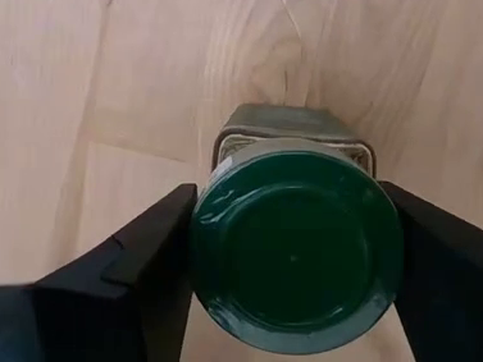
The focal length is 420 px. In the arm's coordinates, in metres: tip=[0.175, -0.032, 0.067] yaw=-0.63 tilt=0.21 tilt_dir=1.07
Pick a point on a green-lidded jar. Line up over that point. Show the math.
Green-lidded jar: pixel (297, 229)
Going straight down, the gripper lands at: (281, 208)
Offset right in the image ≈ 0.002 m
Offset up in the image ≈ 0.006 m, ignoring height (the point only appears below the landing spot because of the viewpoint)
Image right, in the arm's axes = (cos(yaw), sin(yaw)) = (cos(-0.63), sin(-0.63)) = (0.808, -0.589)
Image up, in the arm's axes = (-sin(yaw), cos(yaw)) = (0.589, 0.808)
Move = offset right · image right + offset up · image up = 0.002 · (0.808, -0.589) + 0.006 · (0.589, 0.808) = (0.005, 0.004) m
Goal = tip + move = (0.175, -0.032) + (0.005, 0.004) = (0.180, -0.028) m
Distance to move = √(0.005² + 0.004²) = 0.006 m
Lined up already (within 0.02 m)? 0.006 < 0.02, so yes
